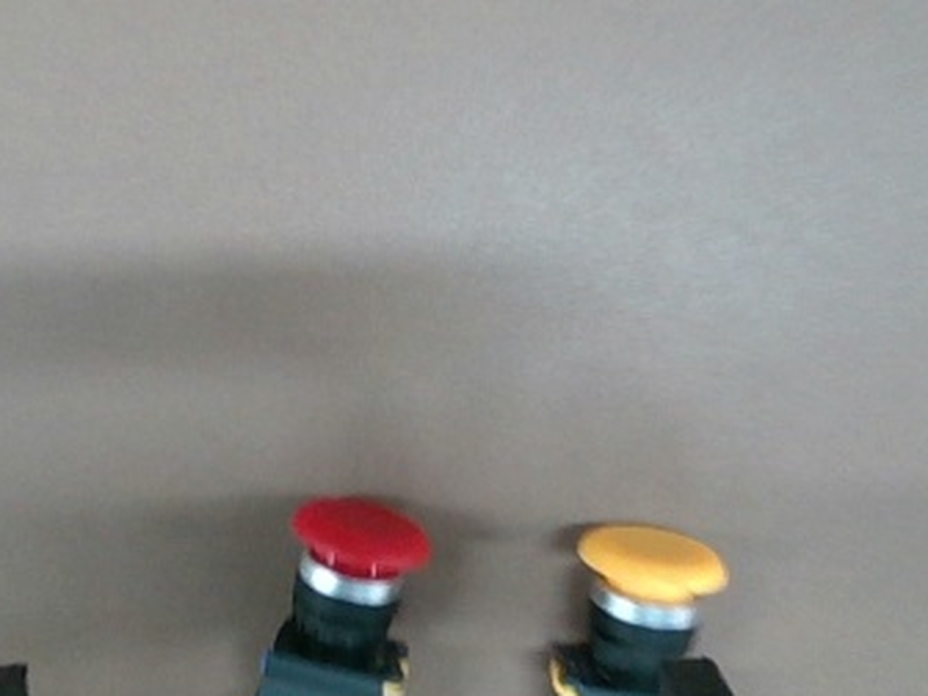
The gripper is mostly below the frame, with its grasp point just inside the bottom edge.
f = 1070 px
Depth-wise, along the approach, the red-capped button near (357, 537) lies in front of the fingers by 12 cm.
